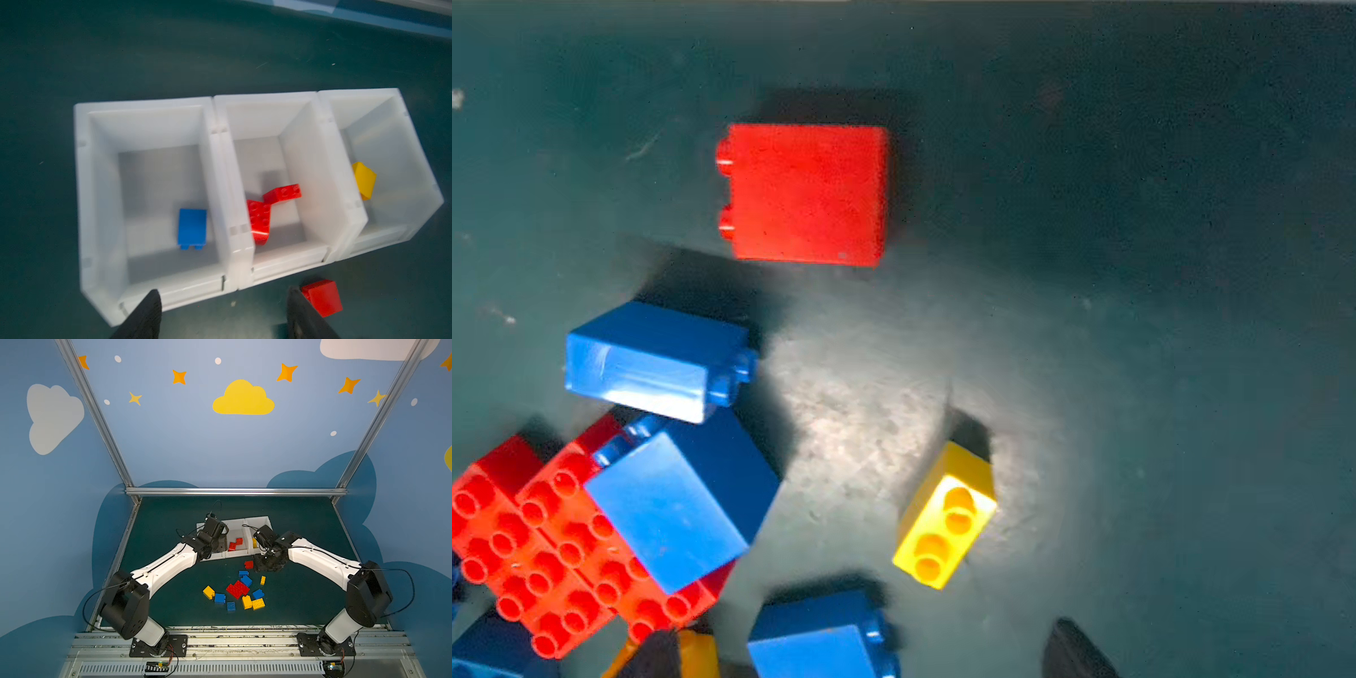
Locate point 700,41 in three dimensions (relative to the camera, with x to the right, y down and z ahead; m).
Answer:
(-0.054, -0.073, 0.147)

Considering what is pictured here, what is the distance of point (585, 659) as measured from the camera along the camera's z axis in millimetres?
207

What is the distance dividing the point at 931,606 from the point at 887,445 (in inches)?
2.18

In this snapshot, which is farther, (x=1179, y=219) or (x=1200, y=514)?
(x=1200, y=514)

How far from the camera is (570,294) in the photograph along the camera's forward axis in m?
0.168

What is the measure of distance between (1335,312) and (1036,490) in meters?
0.086

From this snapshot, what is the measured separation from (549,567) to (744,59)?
0.154 metres

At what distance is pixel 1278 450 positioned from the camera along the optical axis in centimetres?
16.9

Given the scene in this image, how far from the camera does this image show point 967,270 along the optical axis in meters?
0.160

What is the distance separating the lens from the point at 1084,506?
177 mm

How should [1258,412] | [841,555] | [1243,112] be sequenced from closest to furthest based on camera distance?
[1243,112] → [1258,412] → [841,555]

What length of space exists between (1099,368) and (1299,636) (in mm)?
100

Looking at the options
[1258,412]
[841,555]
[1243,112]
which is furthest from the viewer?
[841,555]

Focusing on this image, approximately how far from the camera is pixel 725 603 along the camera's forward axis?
0.196 m

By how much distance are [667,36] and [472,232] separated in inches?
3.32

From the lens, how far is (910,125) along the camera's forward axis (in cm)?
15.1

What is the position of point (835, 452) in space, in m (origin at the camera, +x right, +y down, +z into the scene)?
(-0.022, 0.033, 0.177)

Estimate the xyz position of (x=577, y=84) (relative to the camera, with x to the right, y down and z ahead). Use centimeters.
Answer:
(-9.1, -6.6, 15.1)

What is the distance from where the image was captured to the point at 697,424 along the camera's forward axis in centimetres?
15.5

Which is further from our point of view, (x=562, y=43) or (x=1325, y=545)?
(x=1325, y=545)

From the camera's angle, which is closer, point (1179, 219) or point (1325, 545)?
point (1179, 219)

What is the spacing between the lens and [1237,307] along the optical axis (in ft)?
0.522

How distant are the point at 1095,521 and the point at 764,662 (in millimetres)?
111
